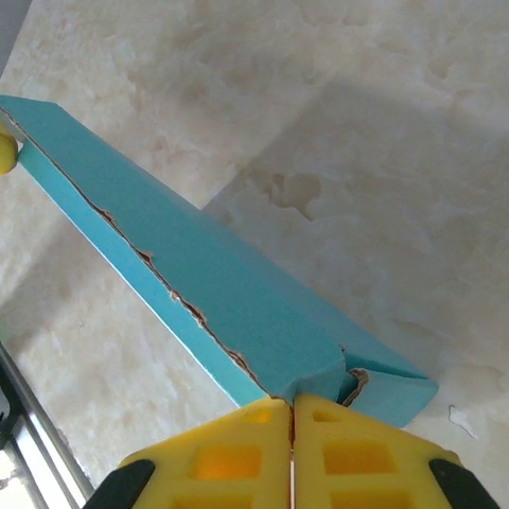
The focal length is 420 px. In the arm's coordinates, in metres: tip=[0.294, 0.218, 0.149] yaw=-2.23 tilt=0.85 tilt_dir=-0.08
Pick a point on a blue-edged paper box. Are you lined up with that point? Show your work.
Blue-edged paper box: at (258, 329)
Where the gripper would land if lowered vertically: (393, 393)
Gap right in the image ≈ -0.015 m
Gap up in the image ≈ 0.020 m
Image right, in the arm's axes = (cos(yaw), sin(yaw)) = (cos(-2.23), sin(-2.23)) = (-0.612, -0.790)
Image up, in the arm's axes = (-sin(yaw), cos(yaw)) = (0.790, -0.612)
Move = gap right × image right + gap up × image up = -0.015 × (-0.612, -0.790) + 0.020 × (0.790, -0.612) = (0.025, 0.000) m
New position = tip + move = (0.294, 0.218) + (0.025, 0.000) = (0.319, 0.218) m
Distance to move = √(0.025² + 0.000²) = 0.025 m
Lined up (within 0.02 m)? 0.025 ≥ 0.02, so no
